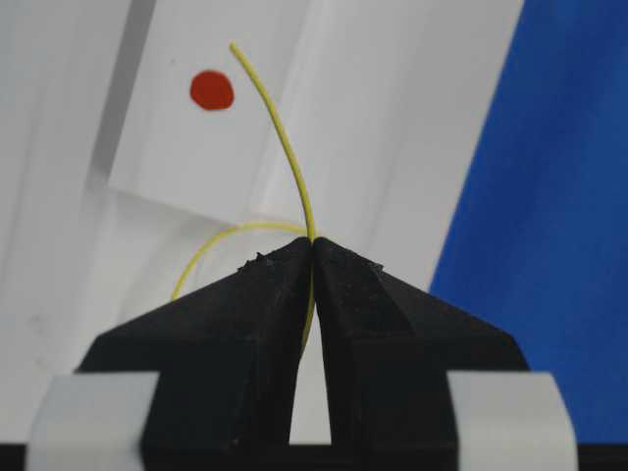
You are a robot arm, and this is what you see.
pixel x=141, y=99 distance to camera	24 cm
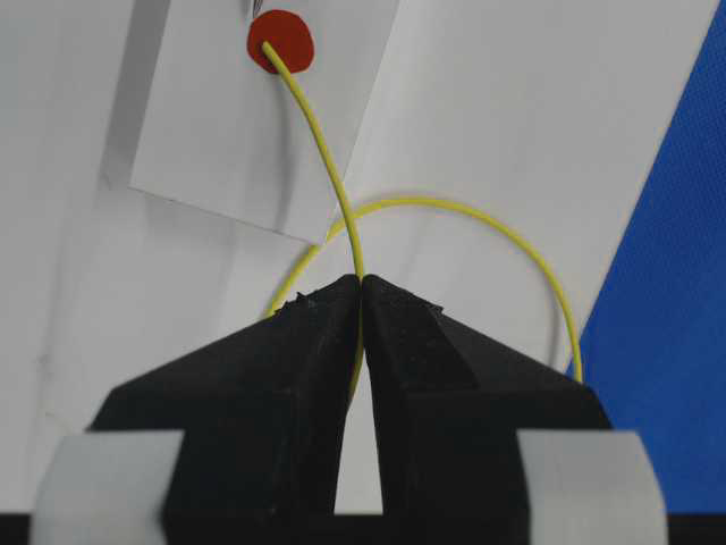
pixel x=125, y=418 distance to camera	7 cm
